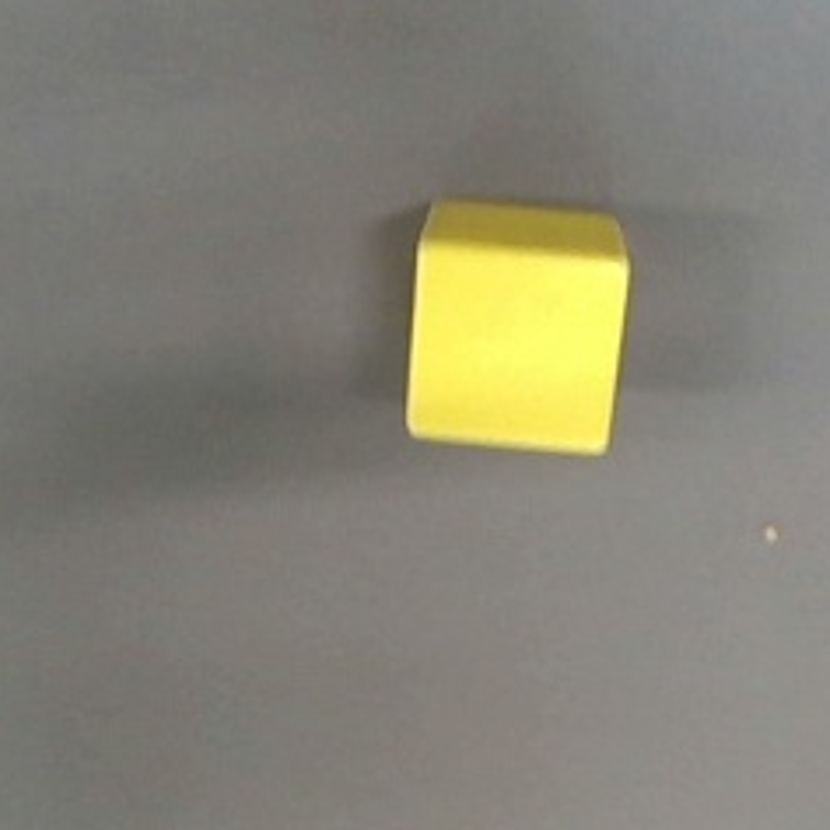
In this image, the depth of the yellow block at (523, 285) is roughly 322 mm.
The physical width of the yellow block at (523, 285) comes out to 49 mm.
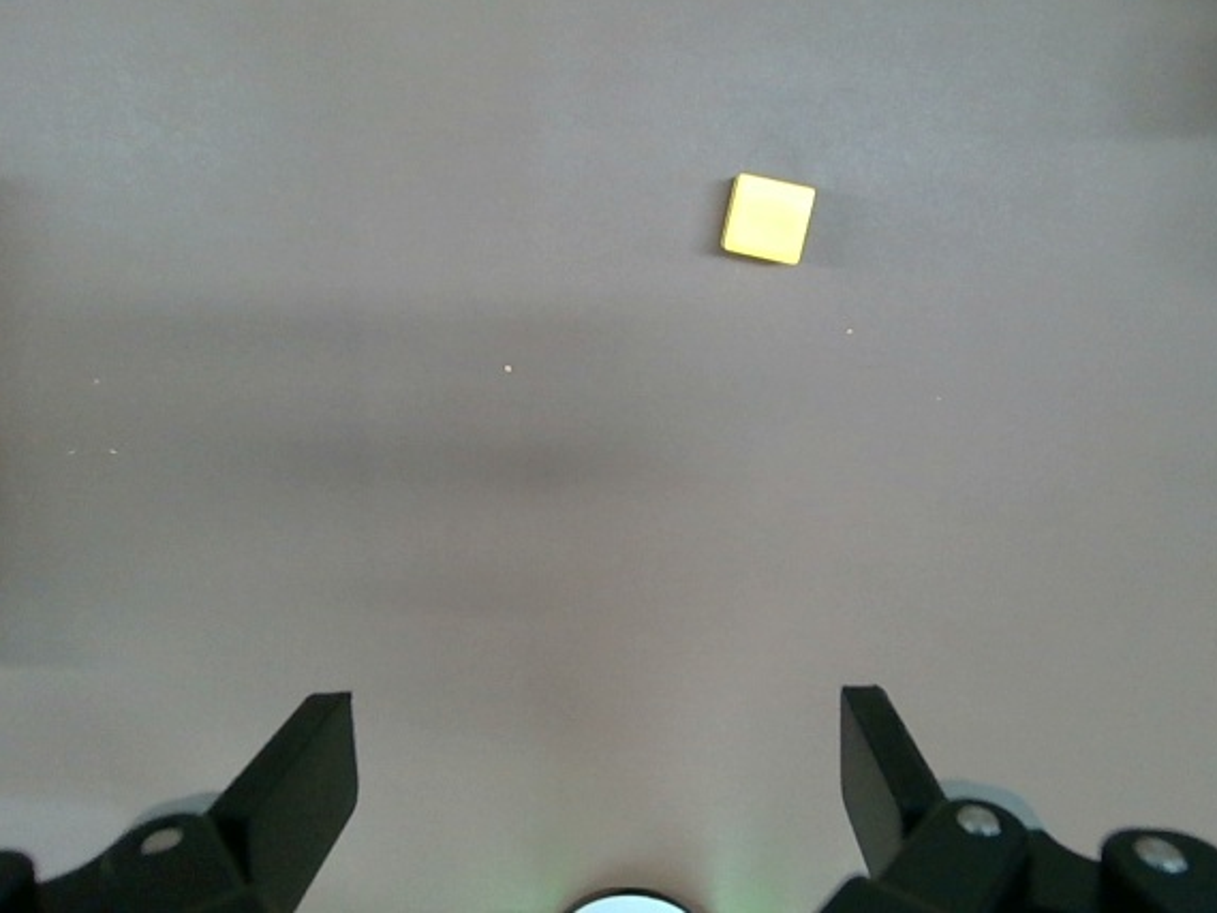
In this image, the depth of the small plain yellow cube at (768, 208) is roughly 531 mm.
The physical width of the small plain yellow cube at (768, 208) comes out to 52 mm.
